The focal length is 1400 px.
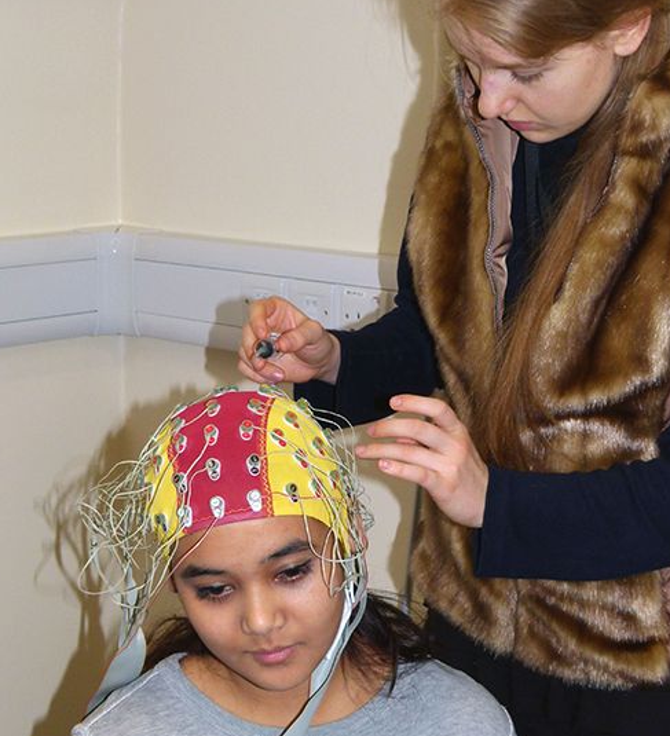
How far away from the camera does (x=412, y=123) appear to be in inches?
82.5

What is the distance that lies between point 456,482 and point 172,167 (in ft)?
4.28

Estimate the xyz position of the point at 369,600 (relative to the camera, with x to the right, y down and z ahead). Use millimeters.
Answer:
(38, 255, 1551)

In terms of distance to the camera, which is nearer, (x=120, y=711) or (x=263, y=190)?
(x=120, y=711)

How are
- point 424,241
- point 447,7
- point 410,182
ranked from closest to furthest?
1. point 447,7
2. point 424,241
3. point 410,182

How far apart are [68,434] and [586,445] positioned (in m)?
1.27

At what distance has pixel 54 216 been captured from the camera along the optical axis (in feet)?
7.90

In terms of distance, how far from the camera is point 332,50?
2.18 meters

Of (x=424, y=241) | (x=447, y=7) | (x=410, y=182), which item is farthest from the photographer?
(x=410, y=182)

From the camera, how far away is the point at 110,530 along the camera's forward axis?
143 cm

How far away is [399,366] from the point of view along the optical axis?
67.1 inches

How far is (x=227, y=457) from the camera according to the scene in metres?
1.34

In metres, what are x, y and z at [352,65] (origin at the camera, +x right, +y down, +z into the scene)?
(0.03, -0.47, 2.16)

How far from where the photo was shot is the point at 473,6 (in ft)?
4.36

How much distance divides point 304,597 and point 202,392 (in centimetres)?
114

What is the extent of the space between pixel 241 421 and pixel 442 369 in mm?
341

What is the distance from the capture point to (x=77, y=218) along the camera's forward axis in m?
2.46

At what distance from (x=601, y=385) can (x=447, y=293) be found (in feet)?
0.83

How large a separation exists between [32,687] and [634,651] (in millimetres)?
1365

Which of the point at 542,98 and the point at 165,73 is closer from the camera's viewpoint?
the point at 542,98

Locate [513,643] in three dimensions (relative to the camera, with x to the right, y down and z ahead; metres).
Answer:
(0.19, 0.30, 1.53)

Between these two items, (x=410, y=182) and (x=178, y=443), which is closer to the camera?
(x=178, y=443)

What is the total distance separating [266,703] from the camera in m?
1.41
